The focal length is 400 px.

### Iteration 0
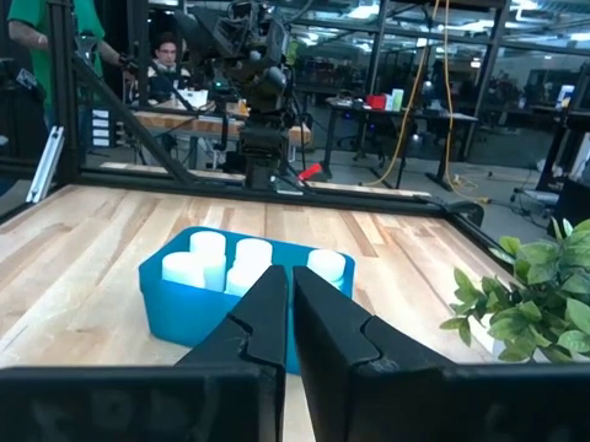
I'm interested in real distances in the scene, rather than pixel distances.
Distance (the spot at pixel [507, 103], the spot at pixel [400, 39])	1.30 m

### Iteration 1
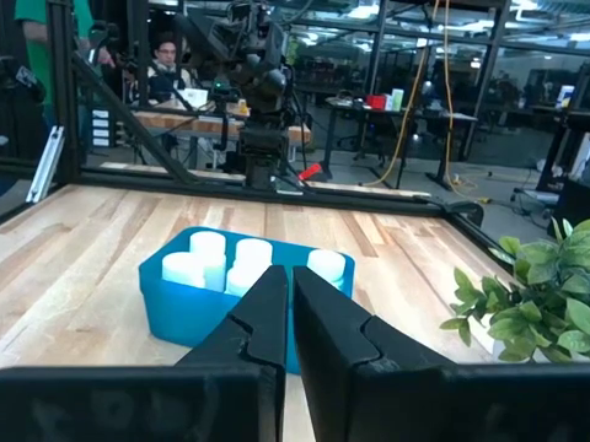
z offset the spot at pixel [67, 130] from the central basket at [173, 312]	0.35 m

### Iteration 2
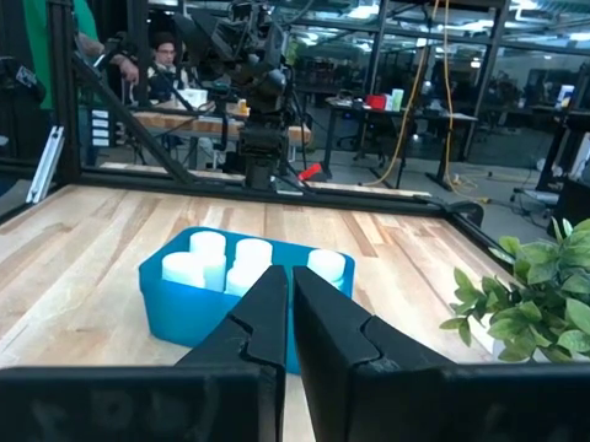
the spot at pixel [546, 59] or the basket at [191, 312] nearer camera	the basket at [191, 312]
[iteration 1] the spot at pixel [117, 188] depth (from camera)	0.74 m
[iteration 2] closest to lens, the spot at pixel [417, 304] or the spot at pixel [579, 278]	the spot at pixel [579, 278]
